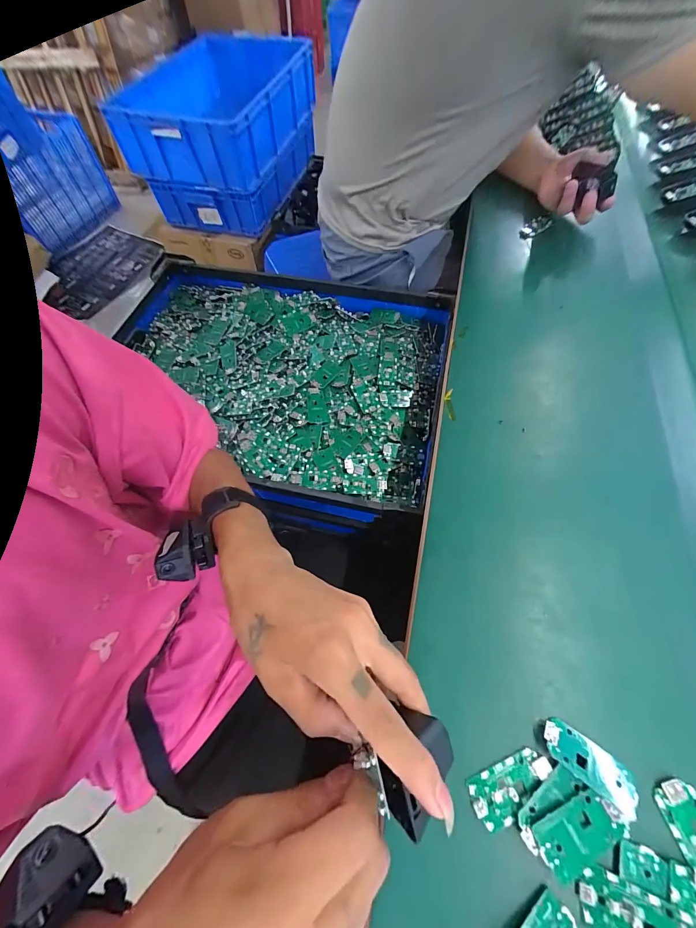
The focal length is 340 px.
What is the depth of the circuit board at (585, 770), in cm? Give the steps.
Endpoints: (543, 723), (637, 807)
Actual size ~ 9.5 cm
Apparent size = sqrt((637 - 543)**2 + (807 - 723)**2) = 126 px
Distance from the camera = focal length * actual size / apparent size = 340 * 9.5 / 126 = 25.6 cm
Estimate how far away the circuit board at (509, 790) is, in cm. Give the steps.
Endpoints: (473, 812), (552, 766)
Actual size ~ 6.9 cm
Apparent size = sqrt((552 - 473)**2 + (812 - 766)**2) = 91 px
Distance from the camera = focal length * actual size / apparent size = 340 * 6.9 / 91 = 25.8 cm
